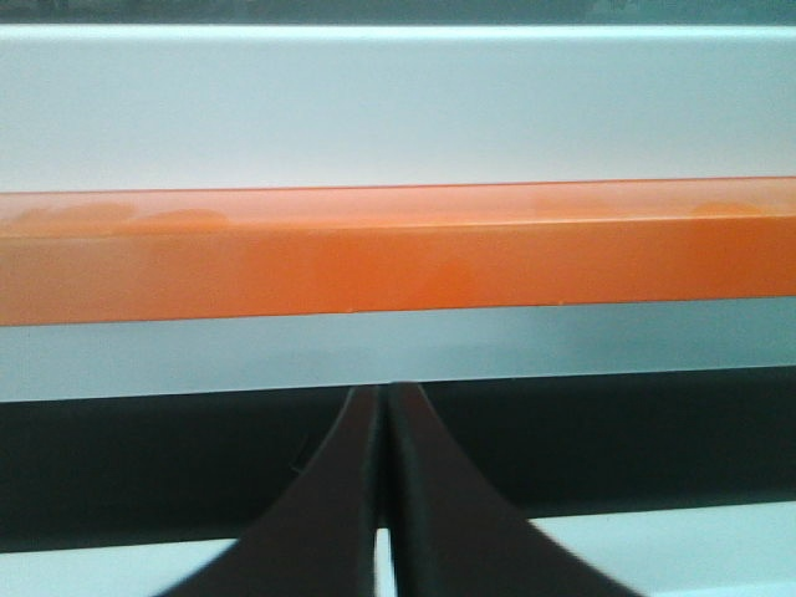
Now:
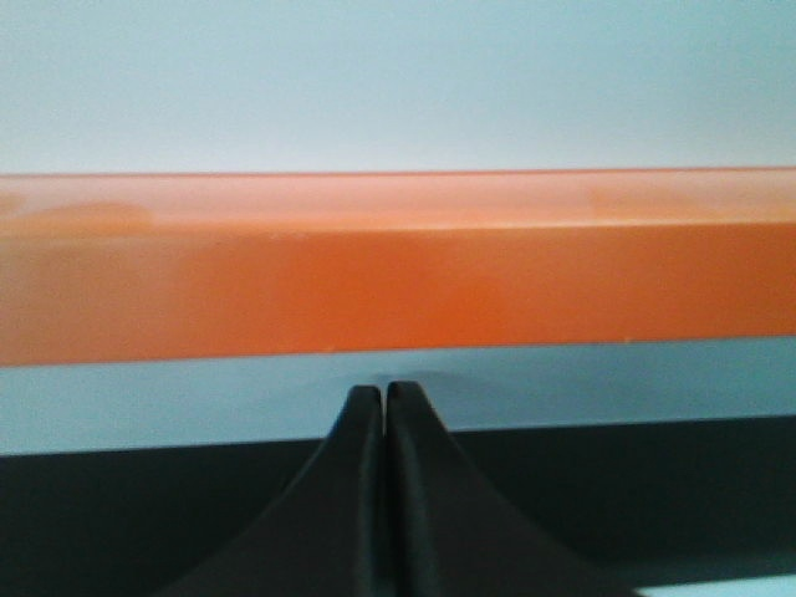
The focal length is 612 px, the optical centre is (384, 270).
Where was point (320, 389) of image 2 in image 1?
[341, 332]
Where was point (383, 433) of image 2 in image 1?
on the gripper
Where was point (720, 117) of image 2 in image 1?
[647, 120]
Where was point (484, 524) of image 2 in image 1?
on the gripper
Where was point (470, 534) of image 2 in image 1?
on the gripper
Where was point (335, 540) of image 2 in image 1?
on the gripper
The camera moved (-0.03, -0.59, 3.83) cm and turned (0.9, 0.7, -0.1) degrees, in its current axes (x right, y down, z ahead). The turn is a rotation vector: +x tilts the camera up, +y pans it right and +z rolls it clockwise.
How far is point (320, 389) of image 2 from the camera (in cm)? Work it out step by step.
Same point in image 1: (341, 332)
Lens distortion: small
Corrected for the turn = (341, 332) rotated by (-0.9, -0.7, 0.1) degrees = (333, 342)
Parallax in y = 342 - 389 = -47 px
Pixels from centre = 342 - 270 = 72 px
Depth = (focal length × move down - pixels from centre × move ahead) / parallax = (612 × (-0.59) - 72 × 3.83) / (-47) = (-361.08 - 275.76) / (-47) = -636.84 / (-47) = 13.5 cm
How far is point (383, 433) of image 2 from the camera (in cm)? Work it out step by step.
Same point in image 1: it moves with the camera, so can't triangulate
Depth ≈ 10.3 cm
